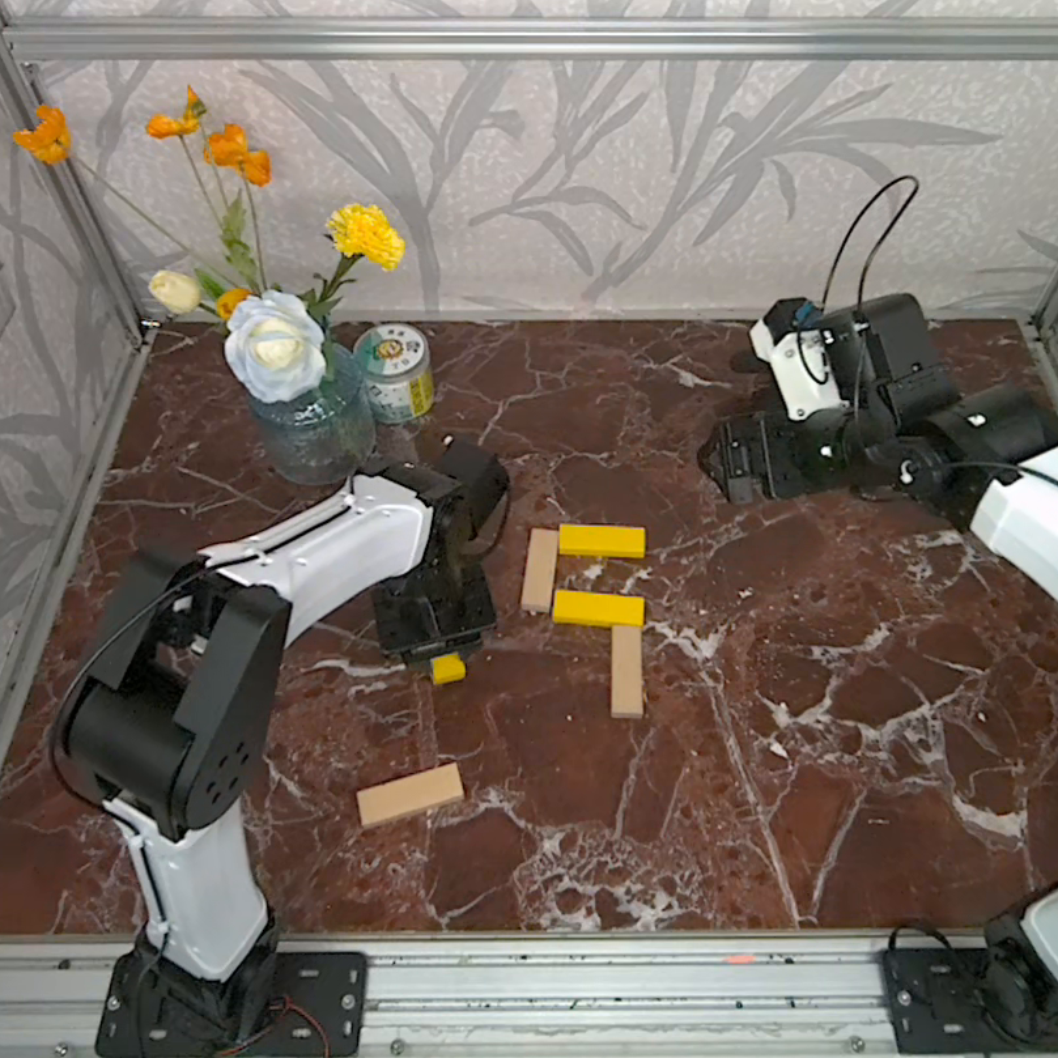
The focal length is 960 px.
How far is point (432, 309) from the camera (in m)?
1.270
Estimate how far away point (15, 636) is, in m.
1.010
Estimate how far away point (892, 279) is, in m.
1.246
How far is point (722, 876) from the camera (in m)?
0.818
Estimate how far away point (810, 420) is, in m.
0.708
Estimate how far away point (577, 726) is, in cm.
90.0
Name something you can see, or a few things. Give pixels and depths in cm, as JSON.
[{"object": "blue glass vase", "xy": [302, 440], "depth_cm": 108.6}, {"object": "artificial flower bouquet", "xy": [277, 349], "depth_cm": 75.6}, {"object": "small printed tin can", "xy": [394, 361], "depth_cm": 107.6}]
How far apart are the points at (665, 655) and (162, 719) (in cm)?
55.6
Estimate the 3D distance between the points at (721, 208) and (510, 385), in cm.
33.1
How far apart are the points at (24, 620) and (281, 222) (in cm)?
52.4
